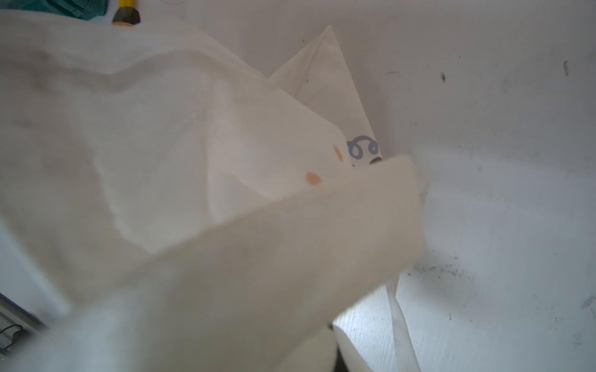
Q1. Which one is more distant from the lens: the surface at x=407, y=41 or the surface at x=256, y=35?
A1. the surface at x=256, y=35

Q2. Between the surface at x=256, y=35 and the surface at x=432, y=339, what's the distance?
A2. approx. 384 mm

Q3. Depth reading at the surface at x=432, y=339?
A3. approx. 212 mm

Q4. Estimate how far from the lens the surface at x=403, y=22 is.
A4. approx. 228 mm

Q5. How far does the surface at x=502, y=256 lie from the point of view of this shot?
A5. approx. 198 mm

Q6. the depth at the surface at x=481, y=319?
A6. approx. 201 mm

